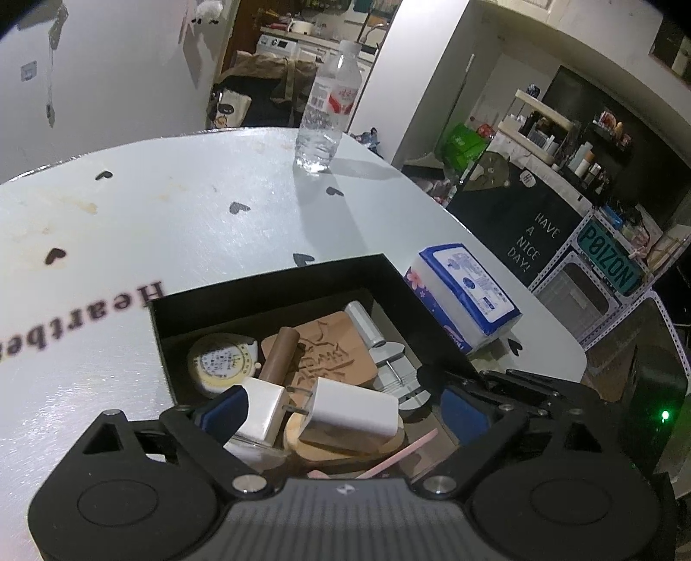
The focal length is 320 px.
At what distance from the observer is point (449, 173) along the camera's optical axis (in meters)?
1.69

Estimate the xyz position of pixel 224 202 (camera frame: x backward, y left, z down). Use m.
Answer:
(-0.364, 0.150, -0.140)

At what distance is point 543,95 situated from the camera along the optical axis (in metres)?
1.23

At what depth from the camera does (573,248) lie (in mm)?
1109

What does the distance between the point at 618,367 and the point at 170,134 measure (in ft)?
7.15

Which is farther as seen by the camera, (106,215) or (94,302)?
(106,215)

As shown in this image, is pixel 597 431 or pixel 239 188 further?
pixel 239 188

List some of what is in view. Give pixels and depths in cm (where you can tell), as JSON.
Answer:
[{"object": "black open box", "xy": [268, 281], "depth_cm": 22.4}, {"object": "white table", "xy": [172, 202], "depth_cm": 33.5}, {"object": "carved wooden block", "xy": [332, 353], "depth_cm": 24.1}, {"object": "tape measure", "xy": [222, 365], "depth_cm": 21.6}, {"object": "brown cylinder", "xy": [281, 353], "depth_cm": 22.1}, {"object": "water bottle", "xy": [326, 108]}]

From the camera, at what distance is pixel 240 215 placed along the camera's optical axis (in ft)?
1.18

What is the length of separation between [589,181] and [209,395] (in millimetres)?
1533

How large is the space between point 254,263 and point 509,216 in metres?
1.43

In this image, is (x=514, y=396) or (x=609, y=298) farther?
(x=609, y=298)

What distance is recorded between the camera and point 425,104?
55.09 inches

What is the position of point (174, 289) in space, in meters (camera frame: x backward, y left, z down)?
(-0.264, 0.154, -0.023)

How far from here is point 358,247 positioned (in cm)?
38.7

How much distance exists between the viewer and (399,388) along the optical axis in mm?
251

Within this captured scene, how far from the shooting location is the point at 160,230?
30.2 centimetres

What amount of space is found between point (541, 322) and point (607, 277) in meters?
1.00
